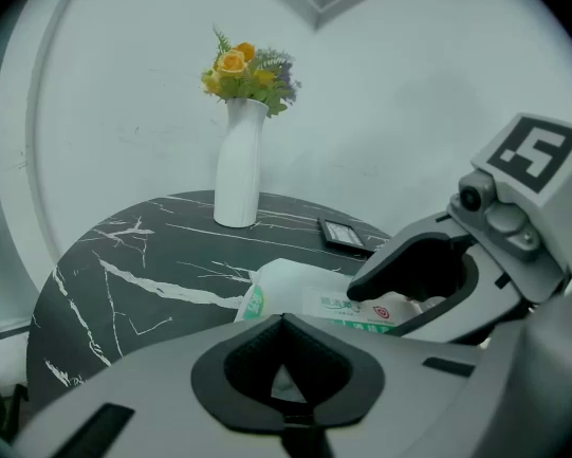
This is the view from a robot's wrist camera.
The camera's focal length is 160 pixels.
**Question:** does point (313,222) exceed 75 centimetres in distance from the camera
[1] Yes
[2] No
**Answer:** [2] No

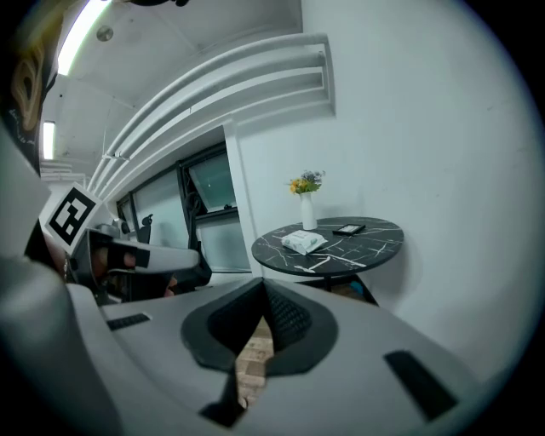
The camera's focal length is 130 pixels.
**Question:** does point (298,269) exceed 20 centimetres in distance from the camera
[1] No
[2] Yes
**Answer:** [2] Yes

